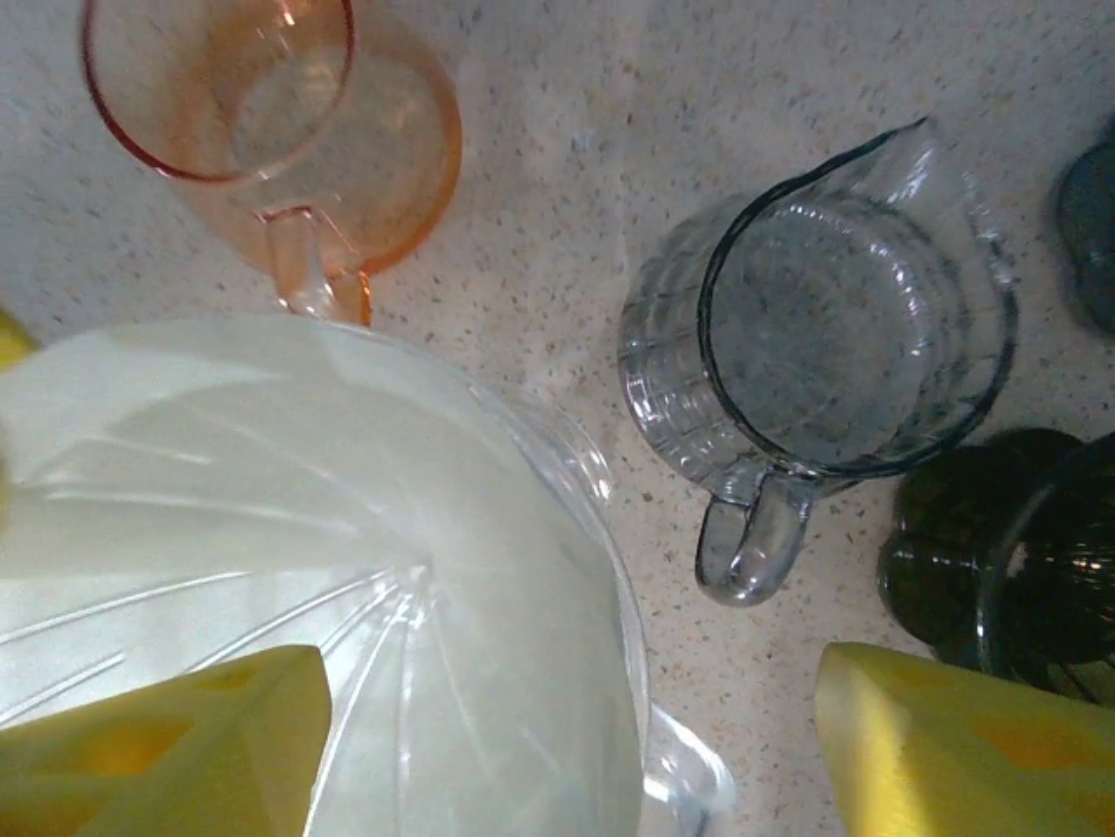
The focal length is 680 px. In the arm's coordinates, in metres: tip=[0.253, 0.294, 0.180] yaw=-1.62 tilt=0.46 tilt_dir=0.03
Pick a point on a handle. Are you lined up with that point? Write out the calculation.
Handle: at (750, 544)
Where the gripper would land: (584, 516)
Offset right in the picture ≈ 0.045 m
Offset up in the picture ≈ 0.003 m
Picture right, in the arm's axes = (cos(yaw), sin(yaw)) = (cos(-1.62), sin(-1.62)) = (-0.049, -0.999)
Picture up, in the arm's axes = (-sin(yaw), cos(yaw)) = (0.999, -0.049)
Move = offset right × picture right + offset up × picture up = 0.045 × (-0.049, -0.999) + 0.003 × (0.999, -0.049) = (0.001, -0.045) m
Goal = tip + move = (0.253, 0.294) + (0.001, -0.045) = (0.254, 0.249) m
Length of the move = √(0.001² + (-0.045)²) = 0.045 m
Lined up (within 0.02 m)? 0.045 ≥ 0.02, so no
